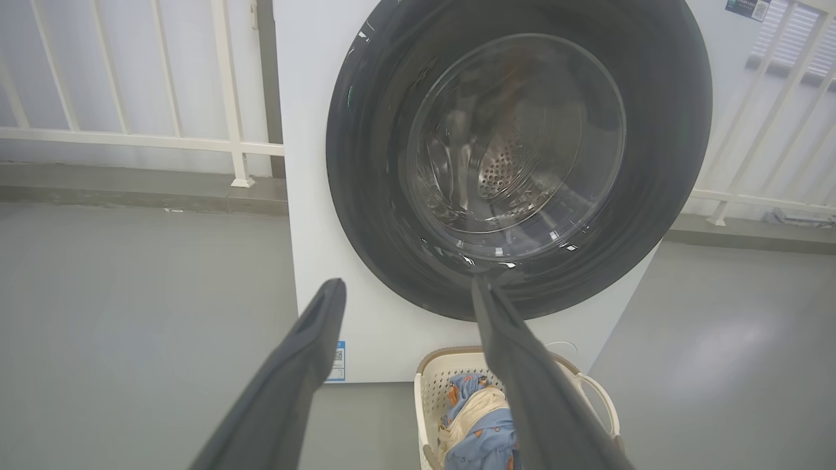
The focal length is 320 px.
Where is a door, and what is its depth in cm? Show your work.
Location: (366, 195)
Edge pixels: (326, 160), (702, 160)
Apparent size = 702 - 326 = 376 px
Real size ≈ 48.0 cm
Depth = focal length · real size / apparent size = 320 · 48.0 / 376 = 40.9 cm
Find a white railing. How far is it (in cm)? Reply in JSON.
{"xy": [150, 140], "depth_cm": 123.5}
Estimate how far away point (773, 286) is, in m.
1.23
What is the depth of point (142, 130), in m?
1.22
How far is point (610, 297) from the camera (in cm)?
58.4
